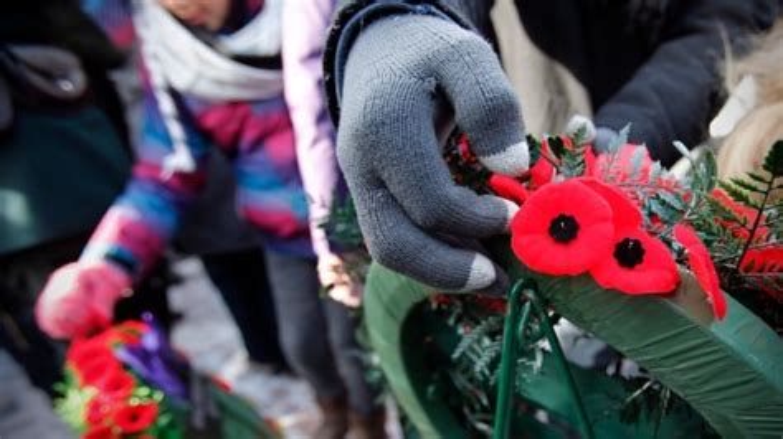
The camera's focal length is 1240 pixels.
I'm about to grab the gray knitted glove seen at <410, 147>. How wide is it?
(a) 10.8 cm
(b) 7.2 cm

(a)

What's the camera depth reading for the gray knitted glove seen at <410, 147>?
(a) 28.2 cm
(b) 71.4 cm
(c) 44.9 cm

(b)

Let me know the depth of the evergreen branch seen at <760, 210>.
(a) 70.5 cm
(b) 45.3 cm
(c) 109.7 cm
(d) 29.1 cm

(a)

